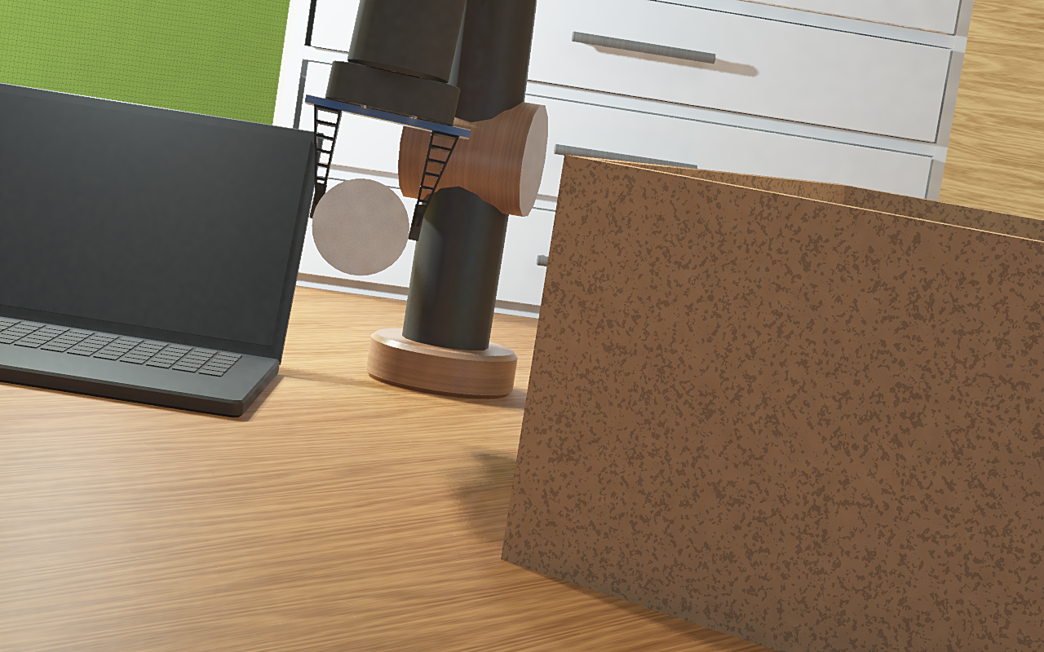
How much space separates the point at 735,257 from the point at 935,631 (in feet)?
0.679

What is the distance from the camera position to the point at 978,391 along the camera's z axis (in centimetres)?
97.4

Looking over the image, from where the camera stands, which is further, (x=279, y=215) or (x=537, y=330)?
(x=279, y=215)

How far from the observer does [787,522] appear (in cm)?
103.4

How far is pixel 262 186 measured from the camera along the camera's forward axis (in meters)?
1.684

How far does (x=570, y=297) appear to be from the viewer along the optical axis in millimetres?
1112

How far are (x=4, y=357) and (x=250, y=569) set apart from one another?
0.484m

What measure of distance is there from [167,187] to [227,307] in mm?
113

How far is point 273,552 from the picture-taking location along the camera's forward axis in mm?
1077

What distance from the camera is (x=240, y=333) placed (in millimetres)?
1641

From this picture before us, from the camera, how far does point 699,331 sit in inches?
41.91

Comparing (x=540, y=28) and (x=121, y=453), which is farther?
(x=540, y=28)

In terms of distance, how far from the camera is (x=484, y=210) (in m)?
1.668

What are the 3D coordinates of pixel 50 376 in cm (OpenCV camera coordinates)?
(-31.7, 3.4, 142.5)

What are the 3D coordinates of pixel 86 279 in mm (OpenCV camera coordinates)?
(-339, -36, 1648)

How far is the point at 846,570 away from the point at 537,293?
4.164ft

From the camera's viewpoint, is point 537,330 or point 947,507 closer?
point 947,507
